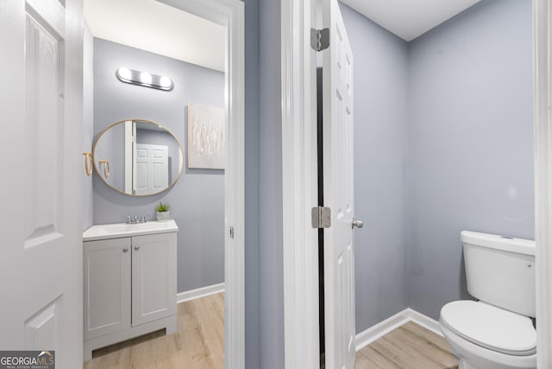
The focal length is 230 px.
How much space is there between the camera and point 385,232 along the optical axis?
6.11ft

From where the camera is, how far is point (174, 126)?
246 cm

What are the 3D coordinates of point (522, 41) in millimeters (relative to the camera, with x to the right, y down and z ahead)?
(1554, -903, 1435)

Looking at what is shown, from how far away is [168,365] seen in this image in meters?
1.57

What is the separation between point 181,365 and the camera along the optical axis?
1.57 m

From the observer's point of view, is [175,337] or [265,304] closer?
[265,304]

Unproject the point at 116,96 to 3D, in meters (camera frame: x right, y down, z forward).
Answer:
(-1.52, -0.84, 2.16)

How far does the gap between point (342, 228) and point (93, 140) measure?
2294mm

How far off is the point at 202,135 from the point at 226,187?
5.48 ft

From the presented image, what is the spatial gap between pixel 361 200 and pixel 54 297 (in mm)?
1670

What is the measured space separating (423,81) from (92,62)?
2.92 metres

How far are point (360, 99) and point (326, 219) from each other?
119cm

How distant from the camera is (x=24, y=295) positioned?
0.56 metres

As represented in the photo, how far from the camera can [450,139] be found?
1.79 meters

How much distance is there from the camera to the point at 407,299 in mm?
2025

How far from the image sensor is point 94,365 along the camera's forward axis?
61.9 inches

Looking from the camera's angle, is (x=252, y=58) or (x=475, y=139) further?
(x=475, y=139)

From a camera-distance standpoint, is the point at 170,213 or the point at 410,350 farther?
the point at 170,213

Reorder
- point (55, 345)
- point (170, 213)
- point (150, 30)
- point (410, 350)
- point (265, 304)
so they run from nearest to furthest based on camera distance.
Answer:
1. point (55, 345)
2. point (265, 304)
3. point (410, 350)
4. point (150, 30)
5. point (170, 213)

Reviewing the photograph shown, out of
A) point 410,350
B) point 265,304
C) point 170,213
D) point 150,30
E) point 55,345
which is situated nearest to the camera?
point 55,345

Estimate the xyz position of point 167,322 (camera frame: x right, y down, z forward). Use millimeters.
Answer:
(-904, 1152, 1898)

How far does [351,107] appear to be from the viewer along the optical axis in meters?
1.39

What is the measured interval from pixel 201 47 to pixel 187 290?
8.33 feet
